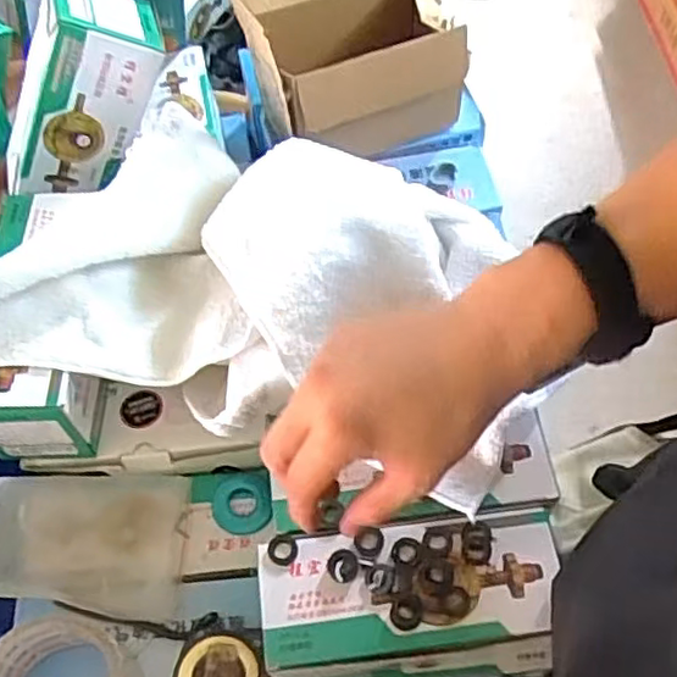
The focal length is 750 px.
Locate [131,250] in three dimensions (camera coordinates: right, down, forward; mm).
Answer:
(-142, -60, 523)

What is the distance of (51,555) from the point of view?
20.38 inches

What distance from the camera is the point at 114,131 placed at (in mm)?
604

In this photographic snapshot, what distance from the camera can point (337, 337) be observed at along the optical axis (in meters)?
0.369

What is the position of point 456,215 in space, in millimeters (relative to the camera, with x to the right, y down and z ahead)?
(84, -87, 538)

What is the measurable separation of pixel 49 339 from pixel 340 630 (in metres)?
0.262

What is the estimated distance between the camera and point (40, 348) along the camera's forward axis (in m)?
0.490

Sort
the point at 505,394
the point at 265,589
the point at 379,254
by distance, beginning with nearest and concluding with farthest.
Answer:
1. the point at 505,394
2. the point at 265,589
3. the point at 379,254

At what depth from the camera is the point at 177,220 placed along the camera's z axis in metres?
0.547

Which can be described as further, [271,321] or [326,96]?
[326,96]

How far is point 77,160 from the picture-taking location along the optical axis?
0.617 meters

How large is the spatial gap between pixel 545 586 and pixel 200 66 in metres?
0.524

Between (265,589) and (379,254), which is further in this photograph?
(379,254)

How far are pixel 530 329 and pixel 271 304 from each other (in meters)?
0.182

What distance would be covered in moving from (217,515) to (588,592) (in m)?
0.278

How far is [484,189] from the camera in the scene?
611 millimetres

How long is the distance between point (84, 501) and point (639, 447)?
415 millimetres

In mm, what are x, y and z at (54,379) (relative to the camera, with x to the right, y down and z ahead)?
(-182, 27, 483)

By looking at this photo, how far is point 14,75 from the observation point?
0.835 metres

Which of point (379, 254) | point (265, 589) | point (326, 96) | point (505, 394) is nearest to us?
point (505, 394)

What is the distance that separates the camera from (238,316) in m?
0.483

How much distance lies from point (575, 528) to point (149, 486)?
30.7 centimetres
